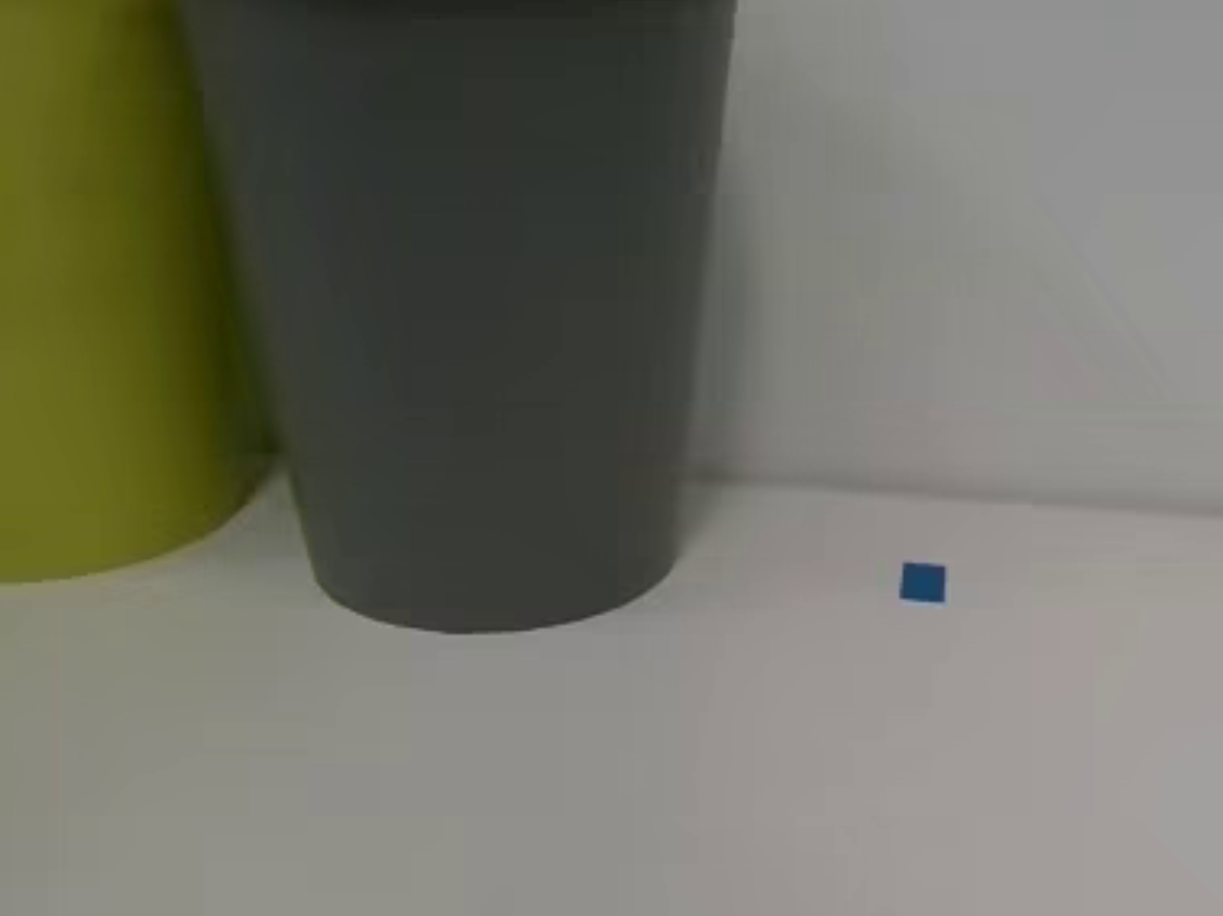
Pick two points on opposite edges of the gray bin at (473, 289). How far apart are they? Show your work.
Physical span: about 16.2 cm
Edges: (249, 302), (695, 317)
Span in the image = sqrt((695 - 249)^2 + (317 - 302)^2) = 446 px
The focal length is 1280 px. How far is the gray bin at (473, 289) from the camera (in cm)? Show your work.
Distance = focal length * physical span / span in the image = 1280 * 16.2 / 446 = 46.5 cm
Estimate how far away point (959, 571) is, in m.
0.57
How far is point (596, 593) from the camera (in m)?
0.51
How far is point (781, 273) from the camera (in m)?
0.60
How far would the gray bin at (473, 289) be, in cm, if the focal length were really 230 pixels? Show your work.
Distance = focal length * physical span / span in the image = 230 * 16.2 / 446 = 8.4 cm
